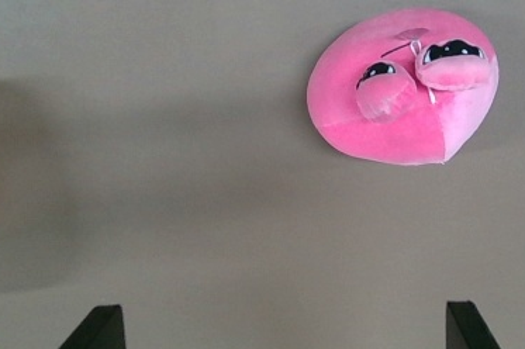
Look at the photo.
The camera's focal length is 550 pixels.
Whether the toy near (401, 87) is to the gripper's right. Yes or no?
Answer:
yes
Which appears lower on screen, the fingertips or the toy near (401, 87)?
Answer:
In the frame, the fingertips appear lower than the toy near (401, 87).
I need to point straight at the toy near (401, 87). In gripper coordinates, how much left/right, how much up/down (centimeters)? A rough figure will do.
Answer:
Shift 7 centimeters right and 5 centimeters up.
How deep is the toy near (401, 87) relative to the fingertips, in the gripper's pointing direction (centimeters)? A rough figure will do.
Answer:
26 centimeters along the approach axis.
